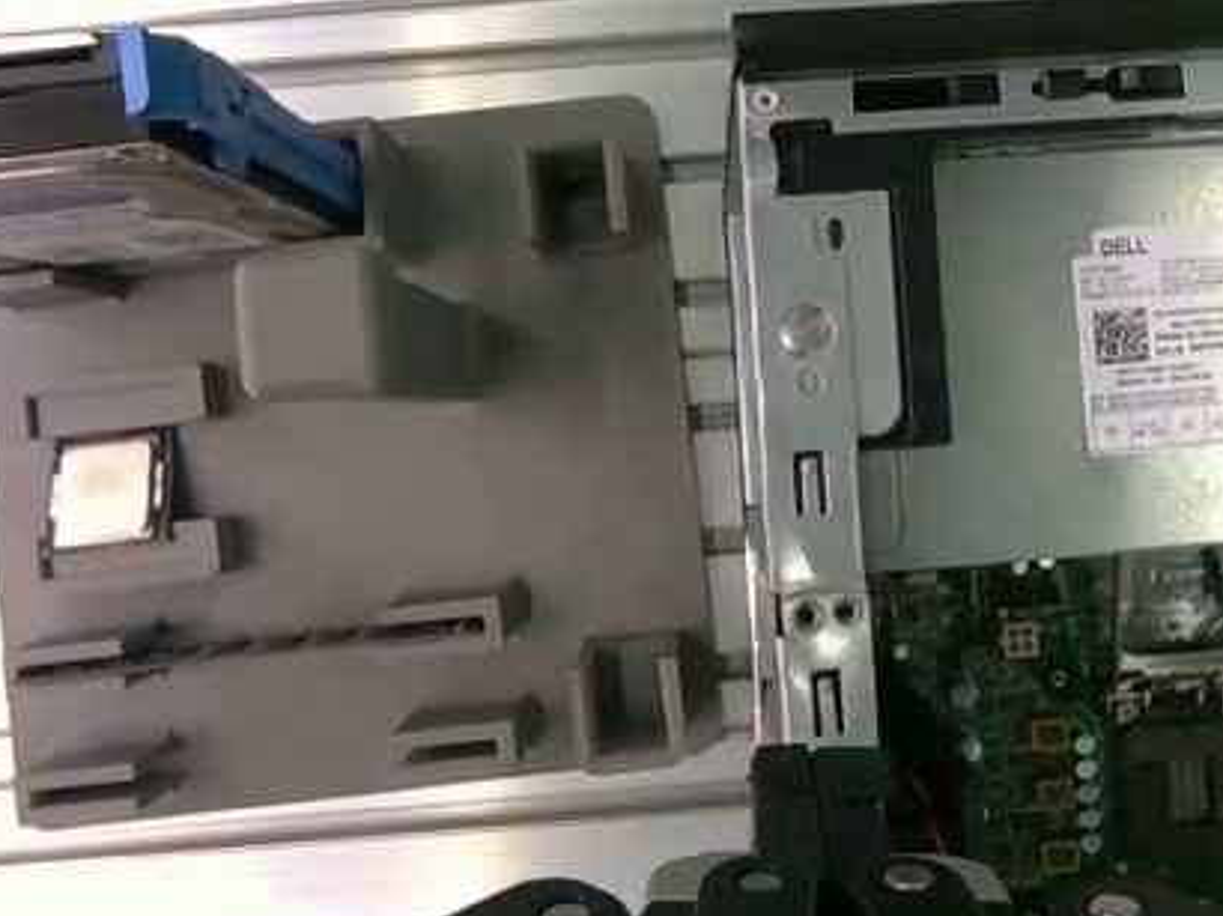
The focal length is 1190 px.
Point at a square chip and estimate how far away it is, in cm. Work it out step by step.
Location: (1185, 771)
Endpoints: (1185, 726), (1196, 856)
Apparent size = sqrt((1196 - 1185)**2 + (856 - 726)**2) = 130 px
True size ~ 4.0 cm
Distance from the camera = focal length * true size / apparent size = 1190 * 4.0 / 130 = 36.6 cm
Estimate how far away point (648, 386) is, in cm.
37.1
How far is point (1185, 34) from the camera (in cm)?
21.2
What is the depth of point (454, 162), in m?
0.37
